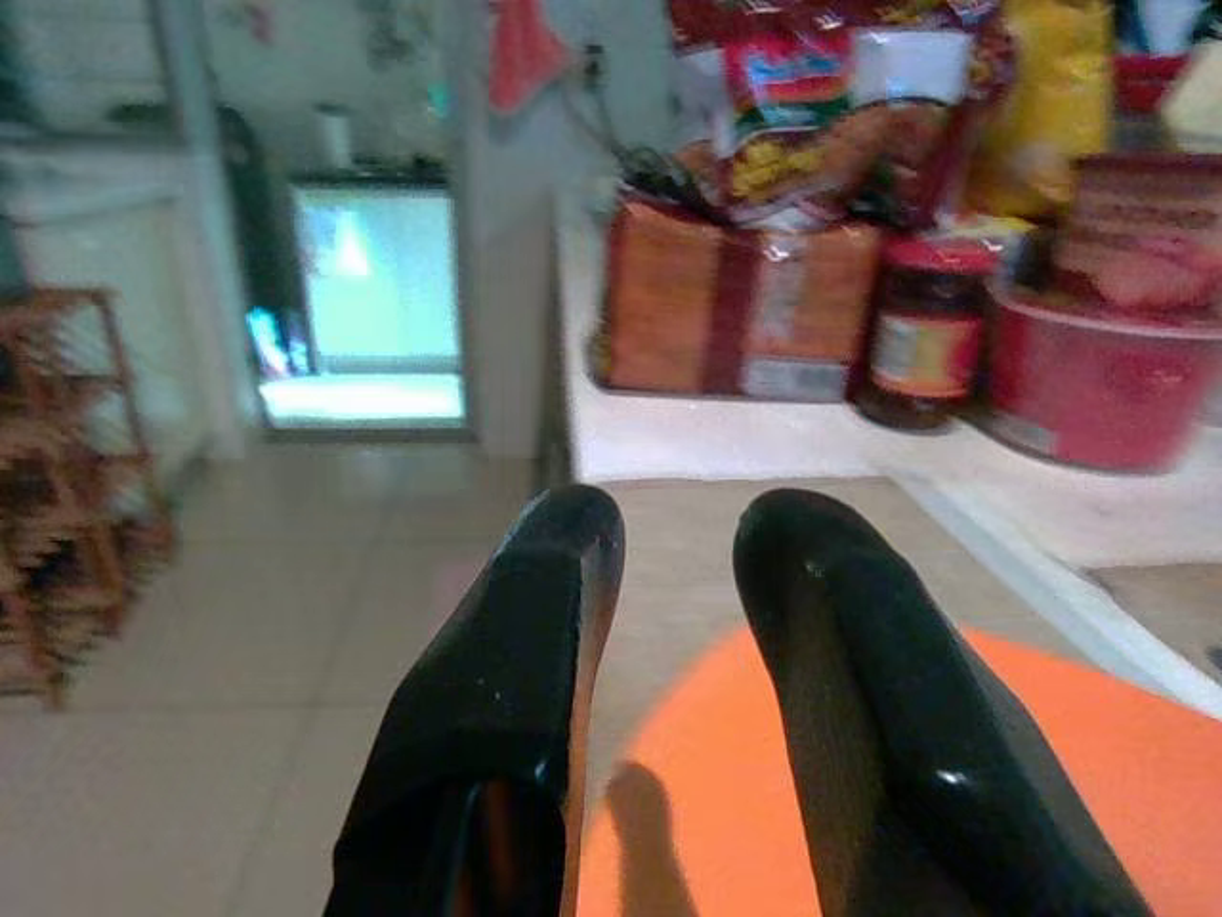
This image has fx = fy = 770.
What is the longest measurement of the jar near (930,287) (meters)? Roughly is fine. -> That's around 0.12 meters.
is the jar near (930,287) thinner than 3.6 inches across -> yes
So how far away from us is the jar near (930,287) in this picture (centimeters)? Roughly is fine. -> Looks like 44 centimeters.
